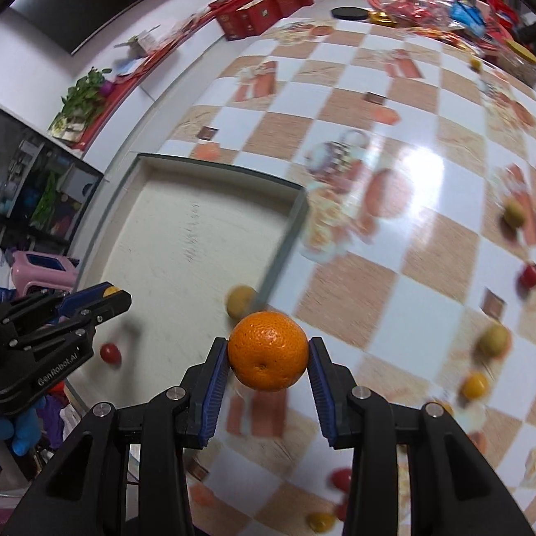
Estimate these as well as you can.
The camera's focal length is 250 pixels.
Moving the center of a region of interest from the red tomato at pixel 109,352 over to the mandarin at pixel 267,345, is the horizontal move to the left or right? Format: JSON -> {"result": "right"}
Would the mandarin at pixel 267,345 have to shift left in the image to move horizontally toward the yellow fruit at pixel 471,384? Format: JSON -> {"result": "no"}
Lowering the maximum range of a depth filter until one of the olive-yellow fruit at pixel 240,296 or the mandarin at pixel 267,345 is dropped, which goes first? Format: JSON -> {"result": "the olive-yellow fruit"}
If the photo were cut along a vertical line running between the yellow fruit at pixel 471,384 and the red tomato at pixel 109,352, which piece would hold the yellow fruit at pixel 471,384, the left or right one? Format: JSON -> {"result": "right"}
